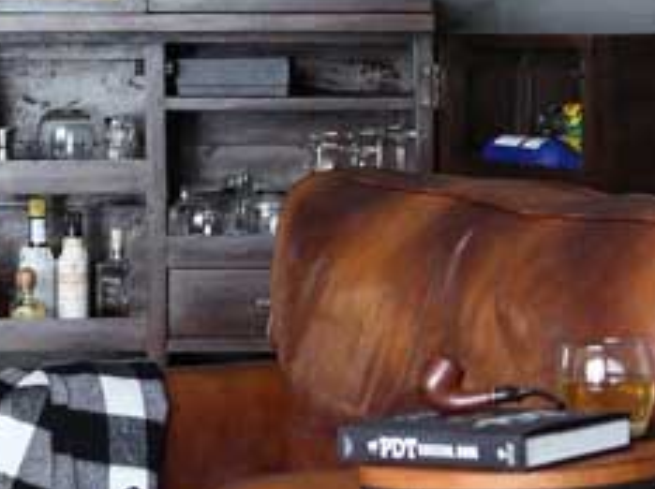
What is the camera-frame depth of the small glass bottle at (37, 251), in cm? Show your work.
Edge pixels: (35, 198), (34, 320)
True span across the view ≈ 22.2 cm
Span in the image = √((35 - 34)² + (320 - 198)²) = 122 px
Focal length ≈ 2680 px
Depth = focal length · true span / span in the image = 2680 · 22.2 / 122 = 487.7 cm
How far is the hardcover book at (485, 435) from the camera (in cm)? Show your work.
Edge pixels: (338, 448), (633, 435)
True span across the view ≈ 28.5 cm
Span in the image = √((633 - 338)² + (448 - 435)²) = 295 px
Depth = focal length · true span / span in the image = 2680 · 28.5 / 295 = 258.9 cm
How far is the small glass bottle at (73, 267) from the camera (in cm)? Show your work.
Edge pixels: (73, 212), (72, 322)
True span across the view ≈ 19.6 cm
Span in the image = √((73 - 72)² + (322 - 212)²) = 110 px
Depth = focal length · true span / span in the image = 2680 · 19.6 / 110 = 477.5 cm
